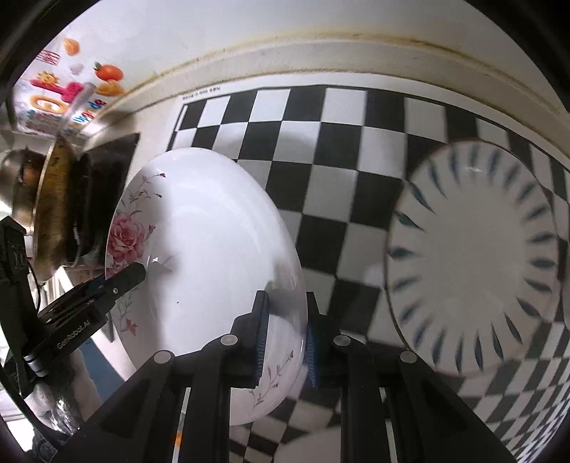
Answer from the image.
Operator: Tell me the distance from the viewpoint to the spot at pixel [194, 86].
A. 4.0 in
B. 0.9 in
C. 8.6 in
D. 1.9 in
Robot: C
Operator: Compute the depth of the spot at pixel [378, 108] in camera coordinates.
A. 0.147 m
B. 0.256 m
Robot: A
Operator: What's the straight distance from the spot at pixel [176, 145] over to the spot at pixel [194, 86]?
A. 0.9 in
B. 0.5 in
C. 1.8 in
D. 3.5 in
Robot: D
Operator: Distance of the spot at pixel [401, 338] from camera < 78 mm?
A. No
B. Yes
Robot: A
